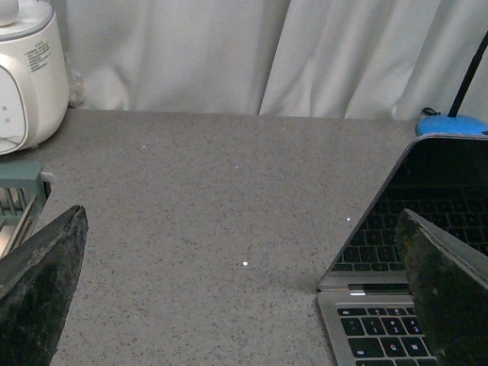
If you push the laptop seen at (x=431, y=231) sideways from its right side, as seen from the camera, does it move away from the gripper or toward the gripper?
toward the gripper
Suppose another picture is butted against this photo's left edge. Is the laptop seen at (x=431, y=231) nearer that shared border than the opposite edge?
no
